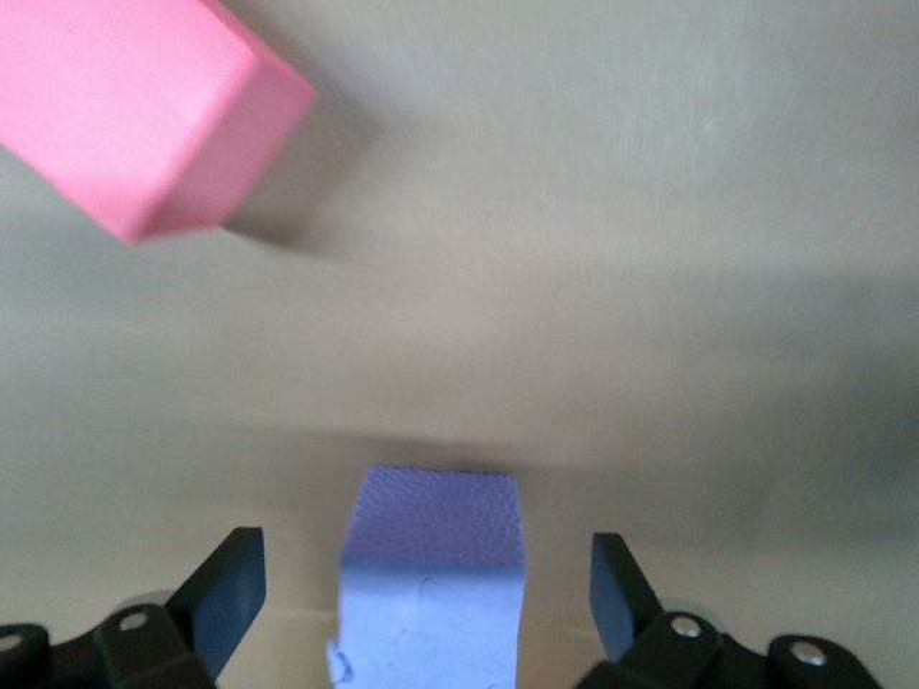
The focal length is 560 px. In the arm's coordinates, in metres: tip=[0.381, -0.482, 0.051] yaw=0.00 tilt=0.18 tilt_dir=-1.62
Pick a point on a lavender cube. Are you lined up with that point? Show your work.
Lavender cube: at (431, 574)
Where the gripper would land: (432, 530)
Error right in the image ~ 0.000 m
Error up in the image ~ -0.007 m
Image right, in the arm's axes = (cos(yaw), sin(yaw)) = (cos(0.00), sin(0.00)) = (1.000, 0.000)
Image up, in the arm's axes = (-sin(yaw), cos(yaw)) = (0.000, 1.000)
Move = error right * image right + error up * image up = 0.000 * (1.000, 0.000) + (-0.007) * (0.000, 1.000) = (0.000, -0.007) m
Goal = tip + move = (0.381, -0.482) + (0.000, -0.007) = (0.381, -0.489) m
Length of the move = sqrt(0.000**2 + (-0.007)**2) = 0.007 m
Lined up (within 0.02 m)? 0.007 < 0.02, so yes
